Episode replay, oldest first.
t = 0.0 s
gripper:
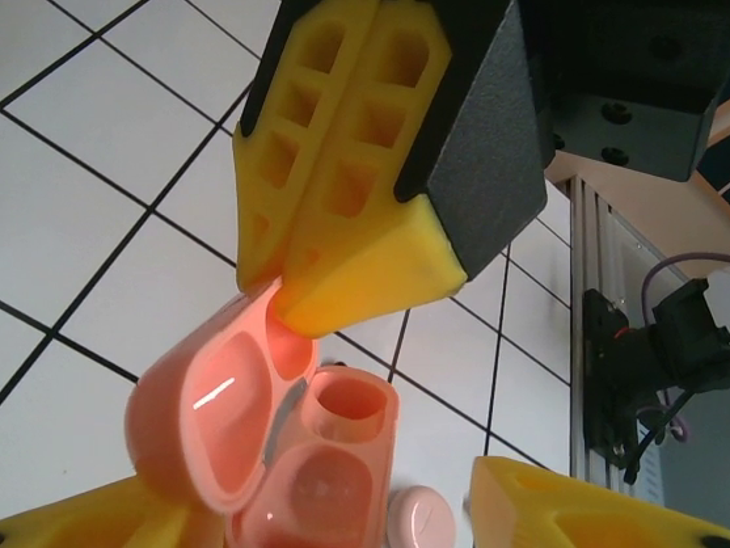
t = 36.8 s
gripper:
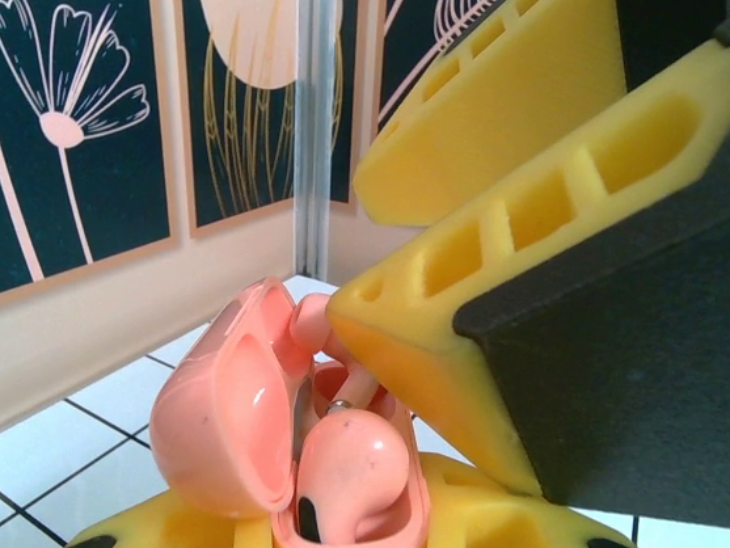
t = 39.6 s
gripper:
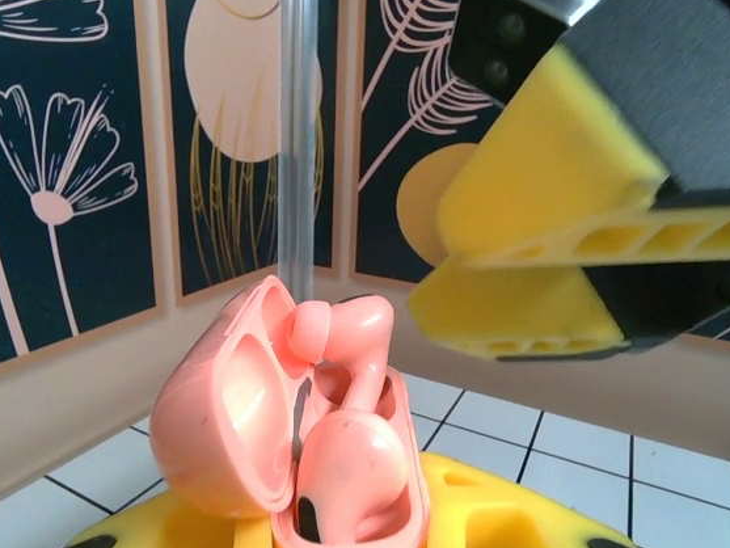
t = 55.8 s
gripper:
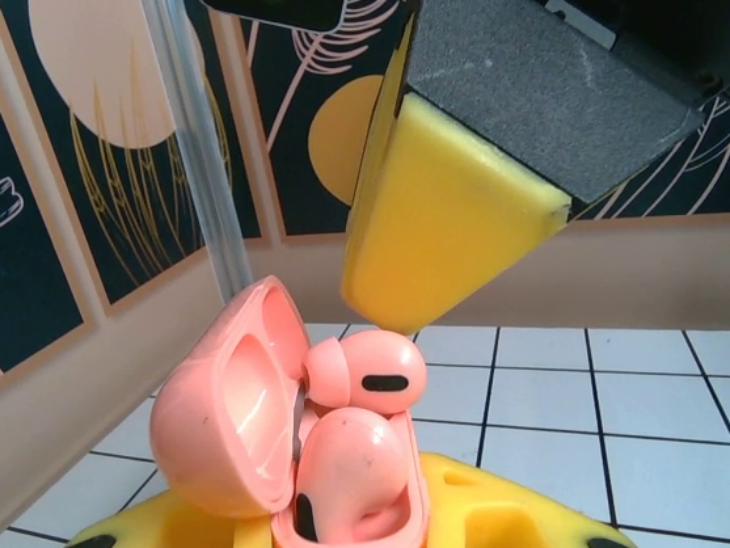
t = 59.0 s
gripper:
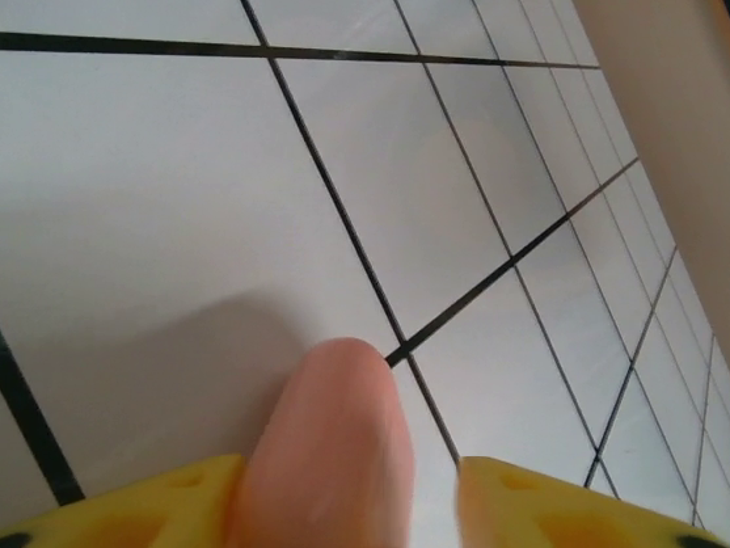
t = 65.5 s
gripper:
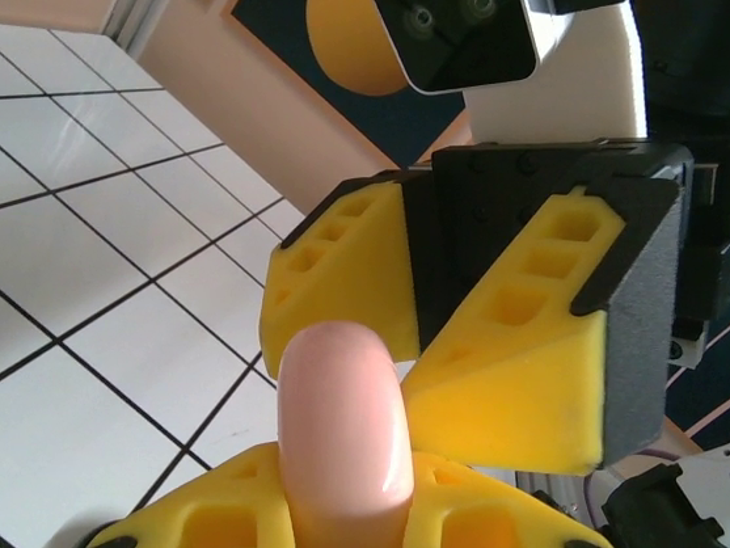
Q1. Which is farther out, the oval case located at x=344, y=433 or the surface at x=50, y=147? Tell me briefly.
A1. The surface at x=50, y=147 is the more distant one.

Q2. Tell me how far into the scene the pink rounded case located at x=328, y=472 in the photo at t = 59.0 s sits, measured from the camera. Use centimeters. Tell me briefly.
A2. 8.1 cm.

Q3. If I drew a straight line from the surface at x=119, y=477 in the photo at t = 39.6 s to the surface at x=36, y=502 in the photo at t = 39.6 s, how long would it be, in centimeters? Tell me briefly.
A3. Roughly 7.1 cm in a straight line.

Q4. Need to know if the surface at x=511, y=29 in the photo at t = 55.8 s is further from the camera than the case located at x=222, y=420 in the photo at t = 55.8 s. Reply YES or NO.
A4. YES

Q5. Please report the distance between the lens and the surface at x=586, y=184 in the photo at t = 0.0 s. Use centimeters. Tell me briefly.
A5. That's 75.1 cm.

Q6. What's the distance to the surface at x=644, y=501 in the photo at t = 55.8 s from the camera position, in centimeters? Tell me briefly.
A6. Its depth is about 38.5 cm.

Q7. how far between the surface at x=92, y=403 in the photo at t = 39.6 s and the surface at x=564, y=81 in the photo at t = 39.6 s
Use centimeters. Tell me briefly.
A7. About 59.3 cm apart.

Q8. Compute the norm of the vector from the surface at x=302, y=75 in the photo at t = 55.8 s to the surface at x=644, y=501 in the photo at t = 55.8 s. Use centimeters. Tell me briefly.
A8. I get 60.1 cm.

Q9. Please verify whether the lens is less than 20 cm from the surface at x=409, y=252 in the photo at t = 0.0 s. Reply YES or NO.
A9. YES

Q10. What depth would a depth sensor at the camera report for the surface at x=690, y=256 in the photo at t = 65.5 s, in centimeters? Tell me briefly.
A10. It's about 13.0 cm away.

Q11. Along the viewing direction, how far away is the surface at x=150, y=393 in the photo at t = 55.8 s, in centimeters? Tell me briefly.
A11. The camera is 65.0 cm from the surface at x=150, y=393 in the photo at t = 55.8 s.

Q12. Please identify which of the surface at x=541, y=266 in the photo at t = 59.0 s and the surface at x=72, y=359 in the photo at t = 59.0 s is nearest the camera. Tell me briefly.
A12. That's the surface at x=72, y=359 in the photo at t = 59.0 s.

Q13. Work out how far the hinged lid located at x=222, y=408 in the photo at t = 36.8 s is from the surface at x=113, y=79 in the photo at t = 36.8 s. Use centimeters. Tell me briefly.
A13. I get 53.7 cm.

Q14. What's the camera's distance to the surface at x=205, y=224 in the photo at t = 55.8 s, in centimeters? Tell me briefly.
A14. Close to 78.3 cm.

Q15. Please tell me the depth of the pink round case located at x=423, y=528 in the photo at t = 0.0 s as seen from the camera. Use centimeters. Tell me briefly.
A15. Estimated at 31.9 cm.

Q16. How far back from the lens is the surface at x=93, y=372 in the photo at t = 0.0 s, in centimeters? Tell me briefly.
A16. Roughly 25.9 cm.

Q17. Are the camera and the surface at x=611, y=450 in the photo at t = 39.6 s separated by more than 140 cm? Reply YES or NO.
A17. NO

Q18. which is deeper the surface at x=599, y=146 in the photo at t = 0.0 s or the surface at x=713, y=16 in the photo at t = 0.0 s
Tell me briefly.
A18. The surface at x=599, y=146 in the photo at t = 0.0 s sits farther back.

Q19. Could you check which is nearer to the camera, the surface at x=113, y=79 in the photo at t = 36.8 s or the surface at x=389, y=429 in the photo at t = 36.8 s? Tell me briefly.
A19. Should be the surface at x=389, y=429 in the photo at t = 36.8 s.

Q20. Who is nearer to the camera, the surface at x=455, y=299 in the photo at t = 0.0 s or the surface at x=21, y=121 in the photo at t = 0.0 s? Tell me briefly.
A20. Going with the surface at x=21, y=121 in the photo at t = 0.0 s.

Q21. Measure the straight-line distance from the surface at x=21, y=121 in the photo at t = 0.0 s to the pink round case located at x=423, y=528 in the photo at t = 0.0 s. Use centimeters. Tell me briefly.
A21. They're about 34.5 cm apart.

